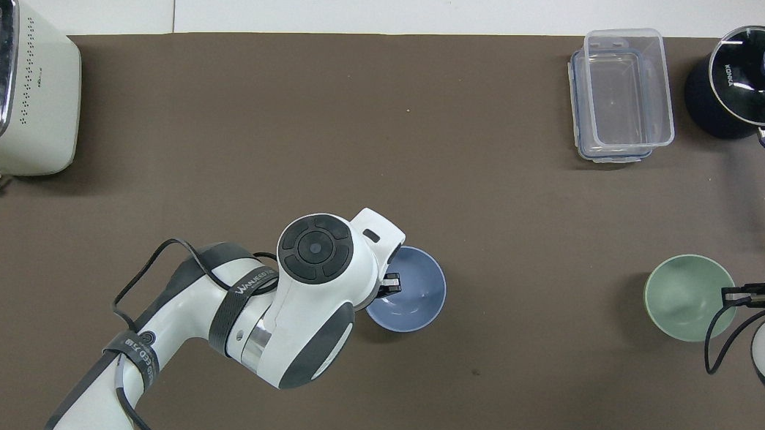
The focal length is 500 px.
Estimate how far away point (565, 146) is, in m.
0.878
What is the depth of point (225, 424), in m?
0.823
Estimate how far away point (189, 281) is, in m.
0.489
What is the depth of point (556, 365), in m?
0.839
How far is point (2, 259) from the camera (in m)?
0.856
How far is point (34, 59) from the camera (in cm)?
75.7
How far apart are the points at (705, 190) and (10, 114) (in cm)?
110.9
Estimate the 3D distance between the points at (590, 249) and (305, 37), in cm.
61.8
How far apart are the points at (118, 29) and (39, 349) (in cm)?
57.7
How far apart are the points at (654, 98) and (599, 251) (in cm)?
28.9
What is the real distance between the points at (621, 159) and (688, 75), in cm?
19.0
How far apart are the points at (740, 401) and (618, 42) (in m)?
0.648
